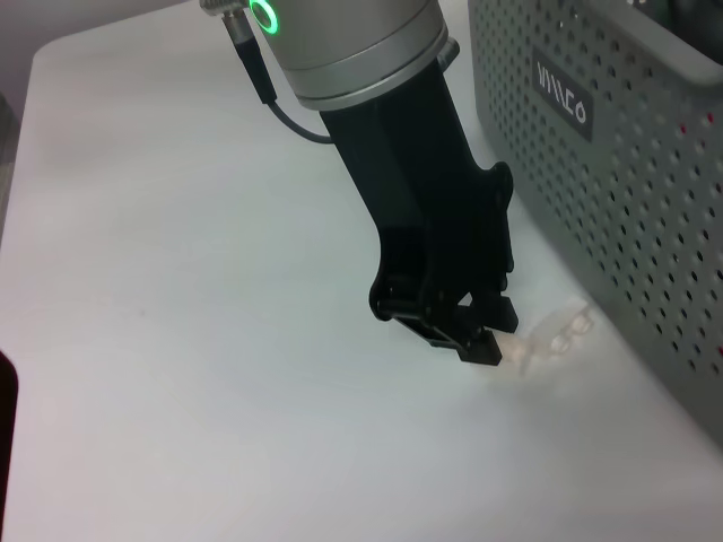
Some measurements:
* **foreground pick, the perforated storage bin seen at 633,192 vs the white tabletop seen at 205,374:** the perforated storage bin
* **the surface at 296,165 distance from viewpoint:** 46.8 centimetres
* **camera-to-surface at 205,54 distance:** 60.2 centimetres
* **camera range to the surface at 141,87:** 58.3 centimetres
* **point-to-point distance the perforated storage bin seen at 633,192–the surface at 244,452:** 20.4 centimetres
